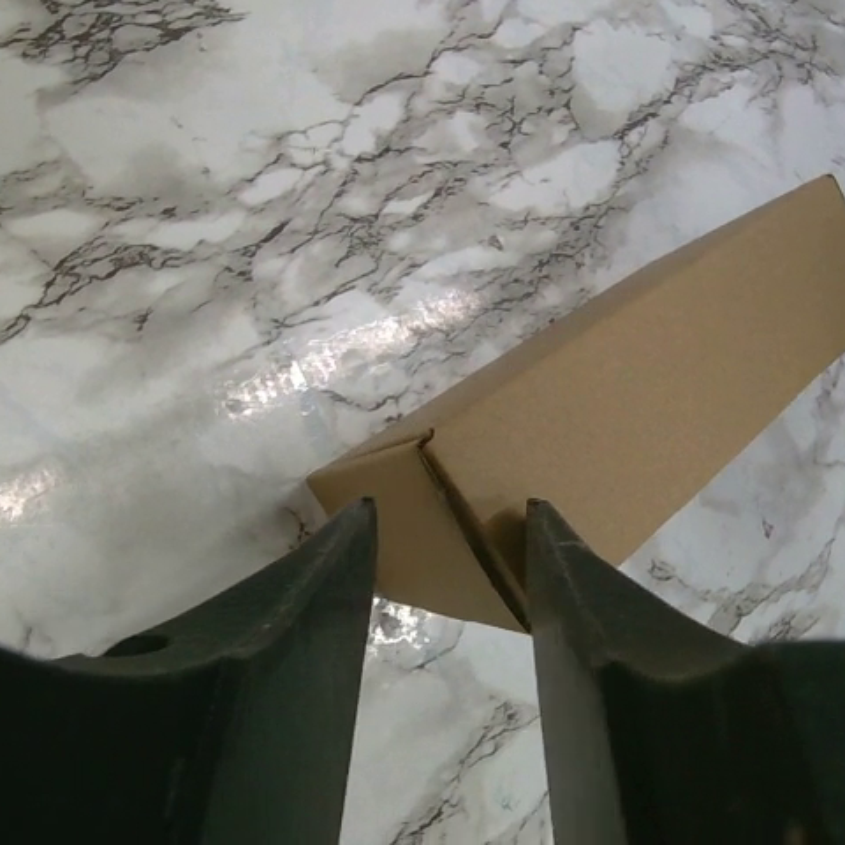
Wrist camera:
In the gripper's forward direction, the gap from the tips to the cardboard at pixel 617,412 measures 2.9cm.
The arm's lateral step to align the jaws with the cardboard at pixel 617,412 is 4.0cm to the right.
